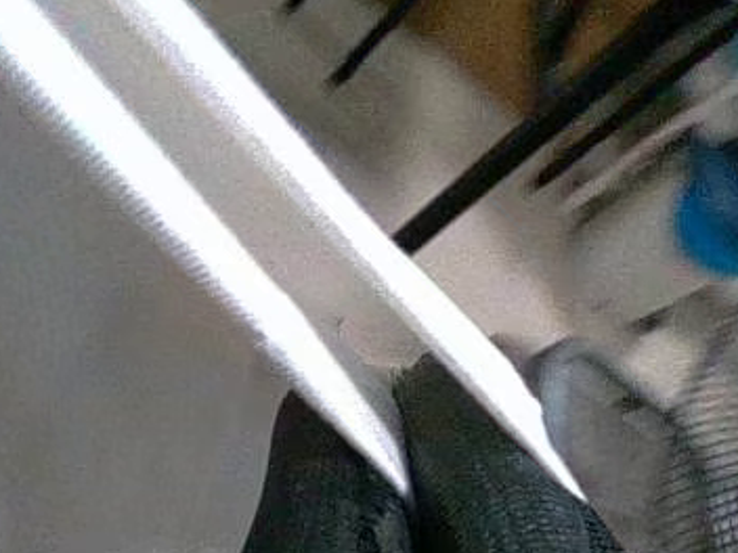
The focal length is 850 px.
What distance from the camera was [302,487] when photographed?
6.4 centimetres

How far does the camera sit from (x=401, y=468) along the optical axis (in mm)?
70

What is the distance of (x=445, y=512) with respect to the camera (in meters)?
0.063

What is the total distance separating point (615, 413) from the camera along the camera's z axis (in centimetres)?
70.9

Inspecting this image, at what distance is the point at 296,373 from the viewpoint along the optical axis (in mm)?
71
